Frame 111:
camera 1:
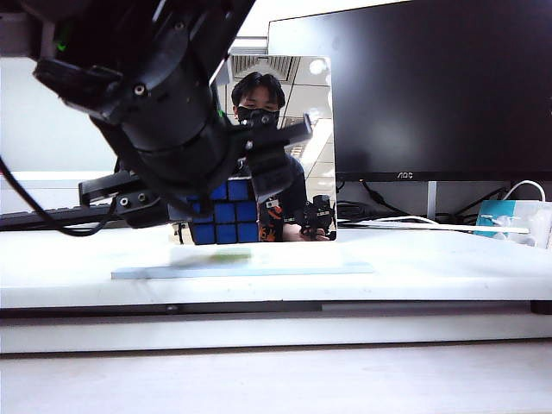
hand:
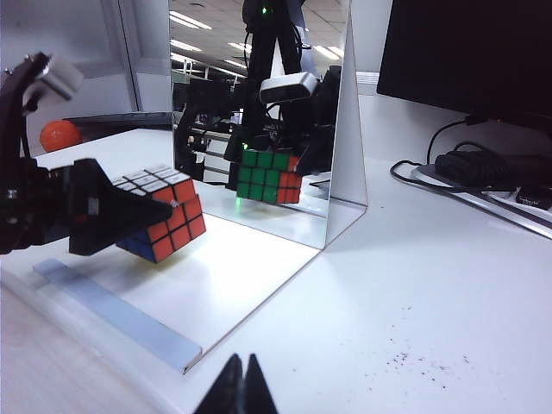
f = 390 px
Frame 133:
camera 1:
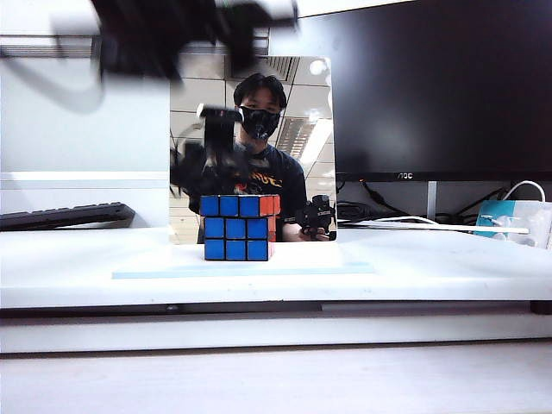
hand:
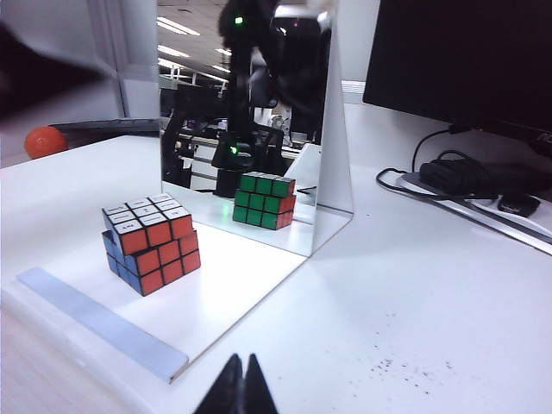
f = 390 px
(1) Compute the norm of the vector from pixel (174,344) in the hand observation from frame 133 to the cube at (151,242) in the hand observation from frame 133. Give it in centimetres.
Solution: 8.0
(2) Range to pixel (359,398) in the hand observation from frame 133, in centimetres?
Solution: 22.4
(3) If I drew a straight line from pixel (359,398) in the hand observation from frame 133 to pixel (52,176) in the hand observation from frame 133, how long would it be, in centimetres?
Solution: 51.7
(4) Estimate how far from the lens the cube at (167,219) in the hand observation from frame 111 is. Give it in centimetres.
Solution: 29.4
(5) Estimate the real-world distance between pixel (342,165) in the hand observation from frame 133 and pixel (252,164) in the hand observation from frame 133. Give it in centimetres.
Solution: 9.5
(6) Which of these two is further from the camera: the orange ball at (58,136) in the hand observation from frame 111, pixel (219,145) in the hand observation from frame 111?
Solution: orange ball at (58,136) in the hand observation from frame 111
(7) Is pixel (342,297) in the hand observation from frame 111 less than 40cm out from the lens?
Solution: Yes
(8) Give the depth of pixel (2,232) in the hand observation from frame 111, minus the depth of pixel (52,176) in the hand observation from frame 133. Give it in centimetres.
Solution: -32.0
